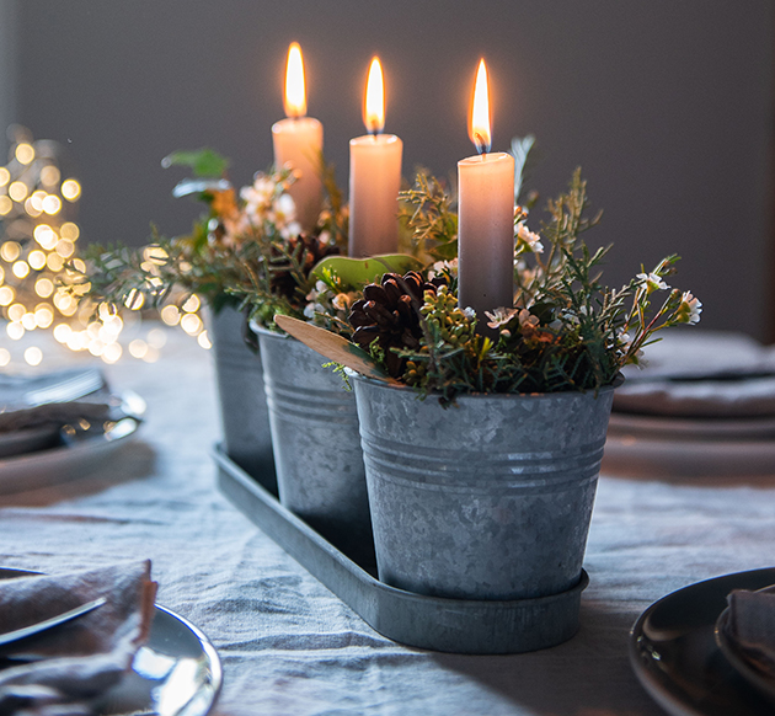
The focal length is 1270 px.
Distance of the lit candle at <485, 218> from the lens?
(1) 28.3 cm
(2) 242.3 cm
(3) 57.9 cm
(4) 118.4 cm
3
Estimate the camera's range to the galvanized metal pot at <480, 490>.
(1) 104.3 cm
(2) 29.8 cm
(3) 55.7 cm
3
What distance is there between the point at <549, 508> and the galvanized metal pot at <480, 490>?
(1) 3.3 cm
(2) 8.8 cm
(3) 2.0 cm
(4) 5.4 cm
1
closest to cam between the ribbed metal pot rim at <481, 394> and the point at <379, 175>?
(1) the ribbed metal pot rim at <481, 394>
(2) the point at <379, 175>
1
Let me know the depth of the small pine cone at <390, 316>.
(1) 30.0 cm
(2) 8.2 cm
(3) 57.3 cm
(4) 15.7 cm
3
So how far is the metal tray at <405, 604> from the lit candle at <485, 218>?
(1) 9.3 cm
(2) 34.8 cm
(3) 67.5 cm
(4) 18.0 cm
4
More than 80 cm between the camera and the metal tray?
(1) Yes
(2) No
2
